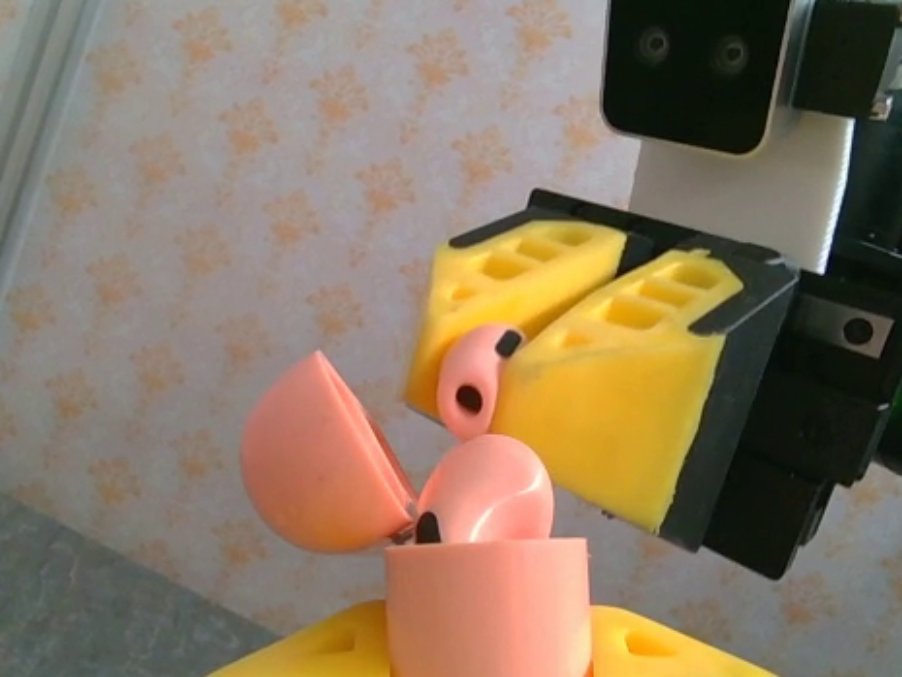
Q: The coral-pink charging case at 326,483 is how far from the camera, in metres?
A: 0.099 metres
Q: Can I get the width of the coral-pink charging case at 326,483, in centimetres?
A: 2.0 centimetres
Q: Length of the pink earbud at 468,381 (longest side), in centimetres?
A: 1.8 centimetres
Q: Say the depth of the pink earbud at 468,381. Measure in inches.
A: 4.5 inches
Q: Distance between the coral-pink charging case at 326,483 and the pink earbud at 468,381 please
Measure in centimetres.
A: 2.7 centimetres
